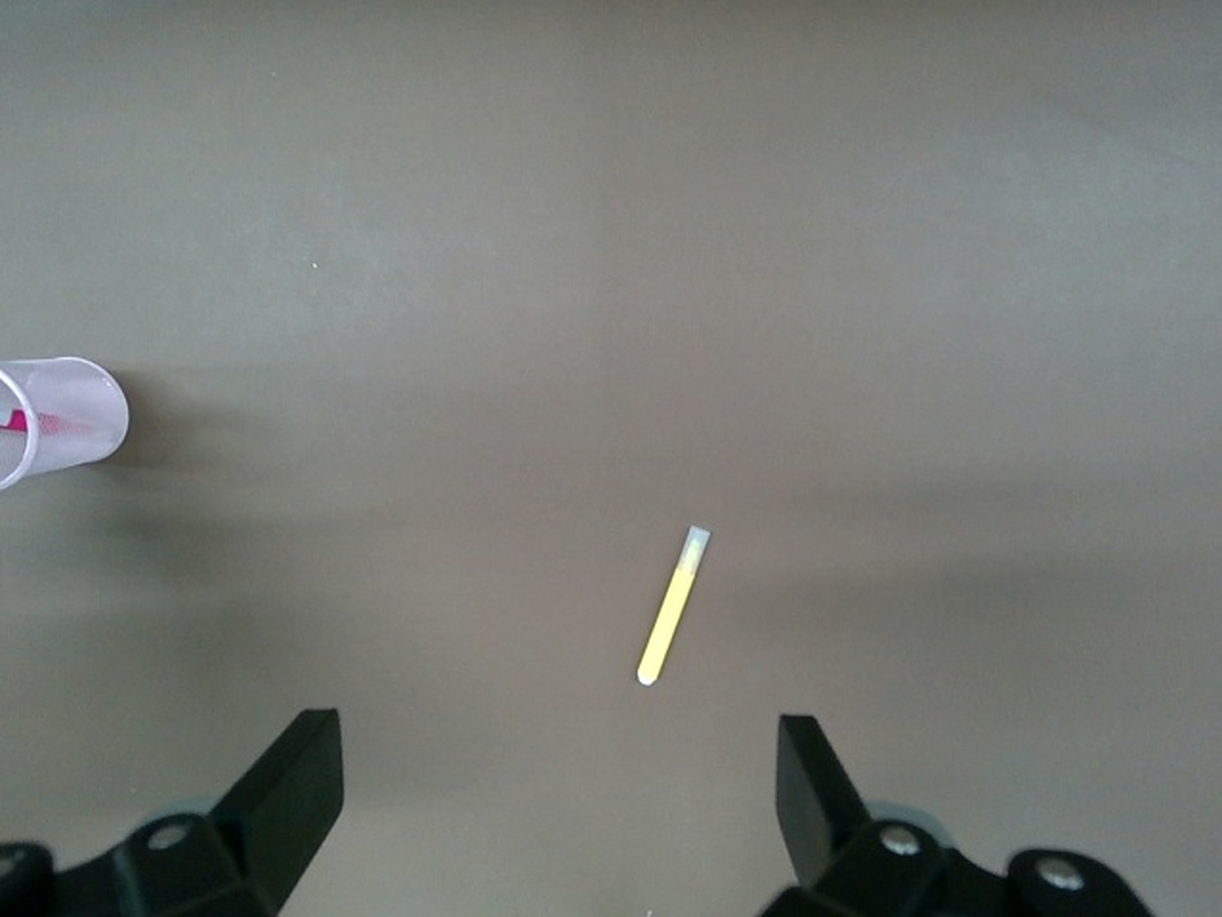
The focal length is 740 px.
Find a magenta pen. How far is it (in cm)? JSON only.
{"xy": [16, 423], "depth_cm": 50.9}
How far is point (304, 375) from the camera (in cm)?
56.2
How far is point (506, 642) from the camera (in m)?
0.593
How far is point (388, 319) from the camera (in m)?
0.553
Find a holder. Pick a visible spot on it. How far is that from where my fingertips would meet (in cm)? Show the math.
Where the fingertips would meet: pixel (567, 730), depth ≈ 16.4 cm
Holder: pixel (60, 415), depth ≈ 49.1 cm
Ahead = object depth - fingertip depth = 49.1 - 16.4 = 32.7 cm
Right of the fingertips ≈ -36.2 cm
Down from the fingertips ≈ -9.1 cm
Straight-line distance = √(ahead² + right² + down²) = √(32.7² + (-36.2)² + (-9.1)²) = 49.6 cm
